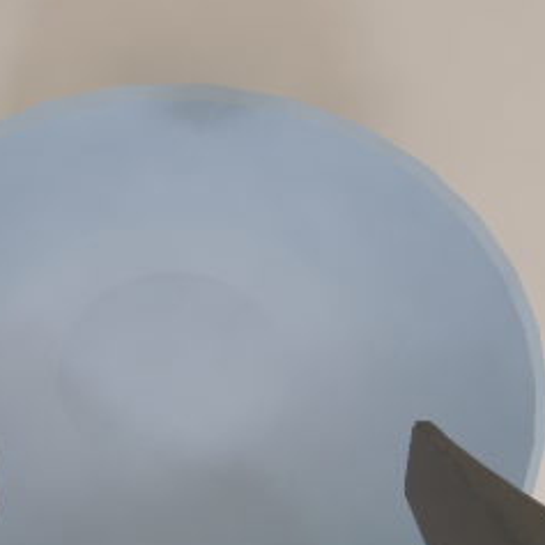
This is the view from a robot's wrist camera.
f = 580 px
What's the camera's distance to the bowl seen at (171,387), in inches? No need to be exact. 7
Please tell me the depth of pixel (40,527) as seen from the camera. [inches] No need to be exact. 7
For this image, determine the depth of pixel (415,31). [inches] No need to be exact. 7
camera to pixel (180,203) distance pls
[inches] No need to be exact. 6
